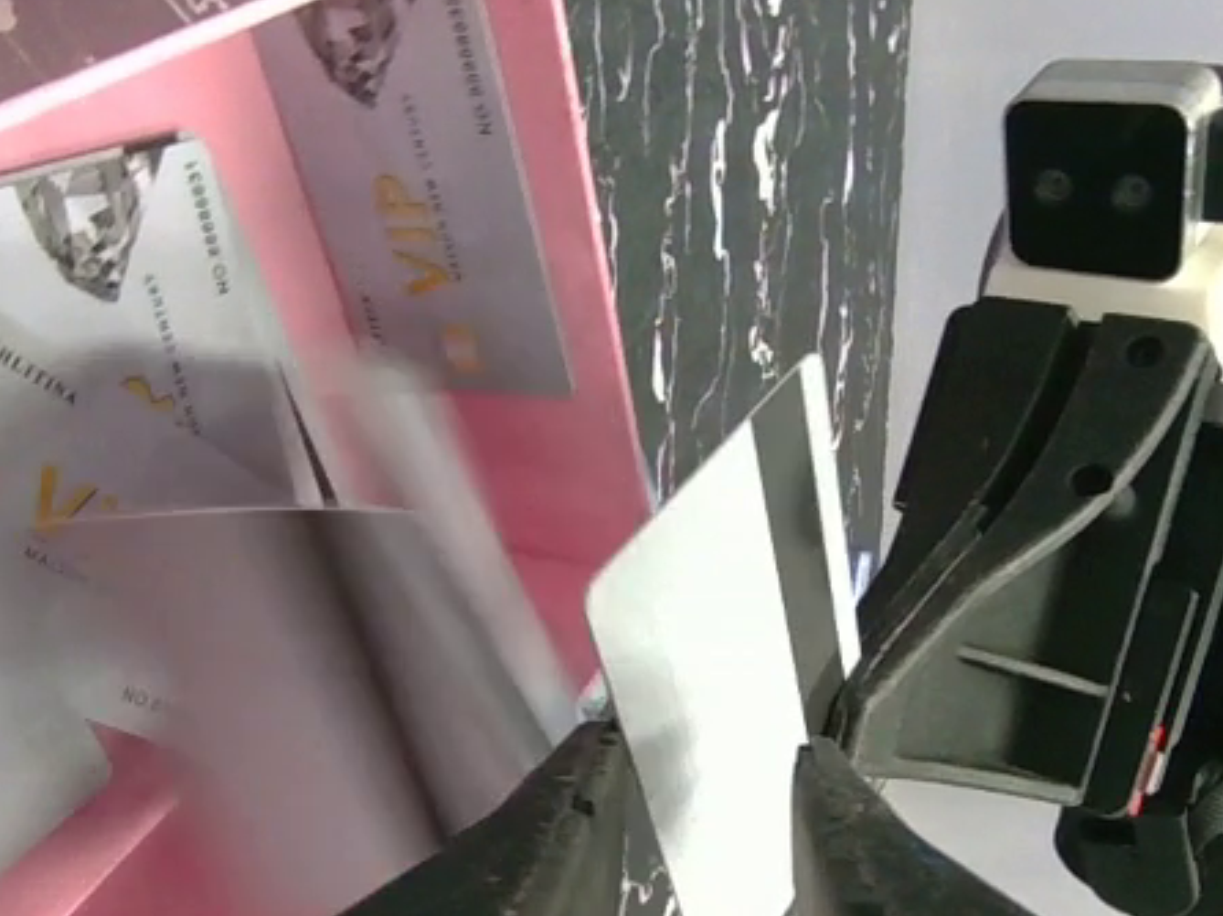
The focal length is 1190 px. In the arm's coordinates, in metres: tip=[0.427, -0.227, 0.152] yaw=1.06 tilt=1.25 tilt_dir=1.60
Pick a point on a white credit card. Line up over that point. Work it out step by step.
White credit card: at (382, 69)
Where the gripper would land: (671, 744)
Gap right in the image ~ 0.082 m, after correcting for the viewing angle (in raw pixels, the point is left of the landing spot)
Gap up in the image ~ 0.085 m
Image right, in the arm's axes = (cos(yaw), sin(yaw)) = (cos(1.06), sin(1.06)) = (0.489, 0.872)
Image up, in the arm's axes = (-sin(yaw), cos(yaw)) = (-0.872, 0.489)
Move = gap right * image right + gap up * image up = 0.082 * (0.489, 0.872) + 0.085 * (-0.872, 0.489) = (-0.034, 0.113) m
Target = tip + move = (0.427, -0.227) + (-0.034, 0.113) = (0.393, -0.114) m
Length of the move = sqrt((-0.034)**2 + 0.113**2) = 0.118 m
Already lined up (within 0.02 m)? 0.118 >= 0.02, so no
